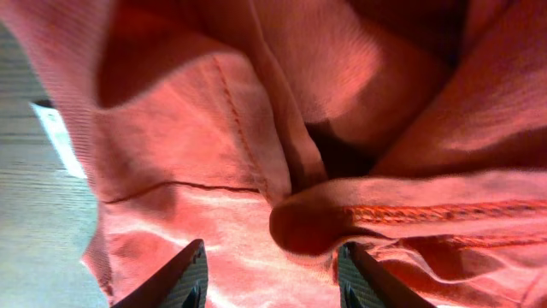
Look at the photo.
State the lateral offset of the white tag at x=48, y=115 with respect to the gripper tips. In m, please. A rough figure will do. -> left 0.08
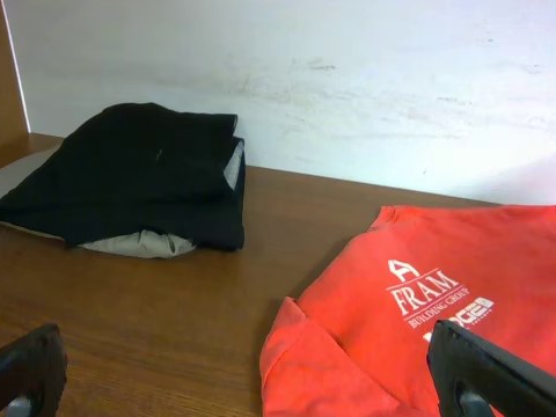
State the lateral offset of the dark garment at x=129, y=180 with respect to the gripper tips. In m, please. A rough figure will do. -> left 0.15
